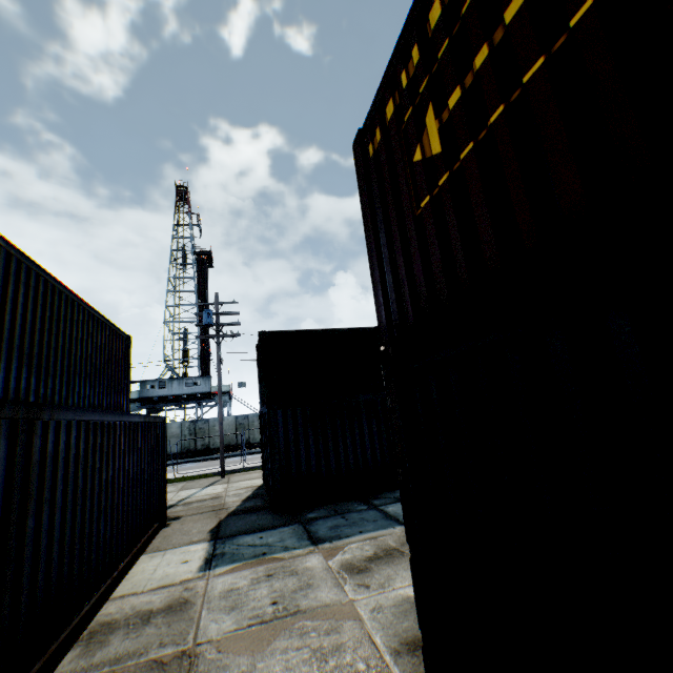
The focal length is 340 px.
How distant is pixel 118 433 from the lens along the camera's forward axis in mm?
6371

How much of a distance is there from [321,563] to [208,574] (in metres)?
2.01

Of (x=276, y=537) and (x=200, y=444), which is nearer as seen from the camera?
(x=276, y=537)

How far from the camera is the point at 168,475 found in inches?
796

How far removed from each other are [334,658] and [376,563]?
7.36 ft

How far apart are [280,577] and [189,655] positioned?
6.05ft

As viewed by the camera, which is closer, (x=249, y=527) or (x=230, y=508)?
(x=249, y=527)

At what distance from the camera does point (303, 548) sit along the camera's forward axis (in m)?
6.66

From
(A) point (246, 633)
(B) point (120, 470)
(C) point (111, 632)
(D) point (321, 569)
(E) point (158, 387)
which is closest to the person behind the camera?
(A) point (246, 633)

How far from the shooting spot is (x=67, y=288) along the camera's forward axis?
7.72 meters

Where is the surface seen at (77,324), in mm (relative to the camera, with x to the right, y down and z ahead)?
(-6301, -294, 8180)

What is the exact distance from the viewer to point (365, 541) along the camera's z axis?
6668mm

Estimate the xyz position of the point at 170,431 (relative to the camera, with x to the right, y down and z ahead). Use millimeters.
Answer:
(-15473, 8891, 31438)

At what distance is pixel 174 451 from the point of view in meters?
31.1

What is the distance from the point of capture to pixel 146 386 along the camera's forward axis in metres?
35.0

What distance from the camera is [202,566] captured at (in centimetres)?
635

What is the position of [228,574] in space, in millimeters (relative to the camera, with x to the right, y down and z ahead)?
(-1878, 4150, 5863)

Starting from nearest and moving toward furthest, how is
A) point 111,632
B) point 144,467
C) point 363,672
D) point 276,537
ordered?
point 363,672, point 111,632, point 276,537, point 144,467

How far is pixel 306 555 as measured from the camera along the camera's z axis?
6.29 meters

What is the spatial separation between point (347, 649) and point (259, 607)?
163 cm

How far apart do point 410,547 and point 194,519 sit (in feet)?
28.6

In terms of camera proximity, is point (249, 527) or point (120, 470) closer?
point (120, 470)

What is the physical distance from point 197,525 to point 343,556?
16.7 ft
